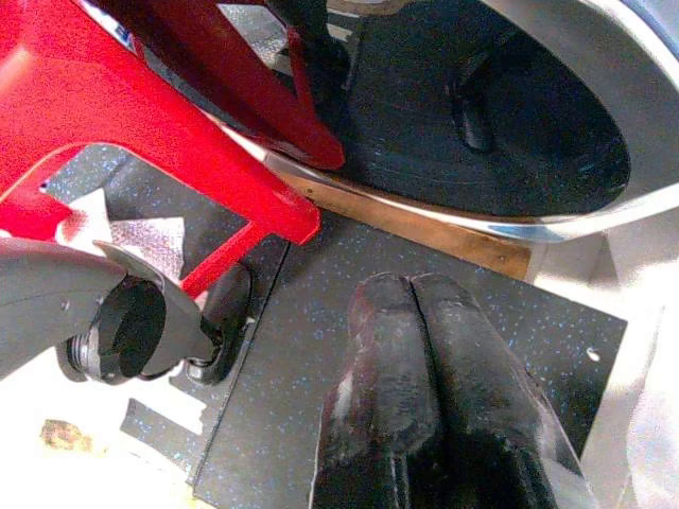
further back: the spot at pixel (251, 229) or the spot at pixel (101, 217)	The spot at pixel (101, 217)
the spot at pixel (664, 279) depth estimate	60.2 centimetres
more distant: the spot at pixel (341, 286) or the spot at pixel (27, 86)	The spot at pixel (341, 286)
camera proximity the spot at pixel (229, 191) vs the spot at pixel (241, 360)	The spot at pixel (229, 191)
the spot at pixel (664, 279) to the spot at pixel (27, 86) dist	73.7 centimetres
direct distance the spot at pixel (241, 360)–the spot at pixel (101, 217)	32.3 centimetres
